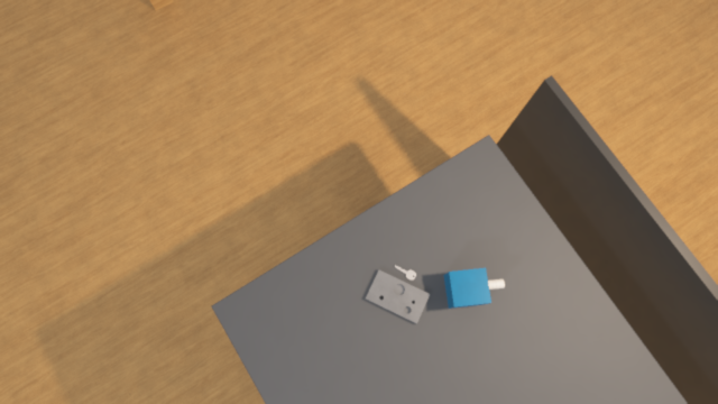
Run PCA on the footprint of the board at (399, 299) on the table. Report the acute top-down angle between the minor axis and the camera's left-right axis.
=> around 67 deg
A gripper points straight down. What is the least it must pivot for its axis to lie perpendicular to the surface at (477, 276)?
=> around 0 deg
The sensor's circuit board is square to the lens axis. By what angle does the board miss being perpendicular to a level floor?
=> around 76 deg
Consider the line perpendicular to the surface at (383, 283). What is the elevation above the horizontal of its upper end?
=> around 90 deg
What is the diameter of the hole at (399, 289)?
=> around 25 millimeters
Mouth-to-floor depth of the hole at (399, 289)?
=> around 5 millimeters
